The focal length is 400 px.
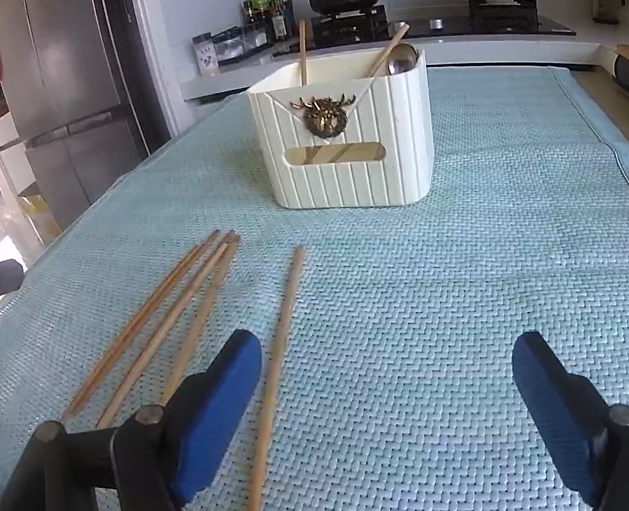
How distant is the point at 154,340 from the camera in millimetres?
286

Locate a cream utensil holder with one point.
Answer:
(349,146)

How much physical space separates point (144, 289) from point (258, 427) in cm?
20.1

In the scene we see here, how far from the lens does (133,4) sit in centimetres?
76.9

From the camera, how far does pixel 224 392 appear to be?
0.09m

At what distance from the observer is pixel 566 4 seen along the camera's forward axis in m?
0.90

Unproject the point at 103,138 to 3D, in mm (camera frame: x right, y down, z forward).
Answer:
(-692, -350, 1102)

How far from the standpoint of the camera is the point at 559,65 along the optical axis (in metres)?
0.62

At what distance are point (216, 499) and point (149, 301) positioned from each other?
0.639ft

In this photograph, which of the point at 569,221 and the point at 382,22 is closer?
the point at 569,221

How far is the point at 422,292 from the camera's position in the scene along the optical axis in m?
0.27

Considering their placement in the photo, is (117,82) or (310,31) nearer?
(117,82)

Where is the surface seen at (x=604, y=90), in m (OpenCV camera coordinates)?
(0.493, -0.284, 0.505)

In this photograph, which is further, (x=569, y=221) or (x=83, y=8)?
(x=83, y=8)

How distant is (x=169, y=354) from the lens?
28.1 centimetres

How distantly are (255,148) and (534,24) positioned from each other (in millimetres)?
753

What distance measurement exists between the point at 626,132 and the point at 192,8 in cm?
110.1

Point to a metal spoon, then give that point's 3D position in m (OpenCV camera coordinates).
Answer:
[400, 57], at (0.084, -0.206, 0.369)

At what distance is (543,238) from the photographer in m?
0.28
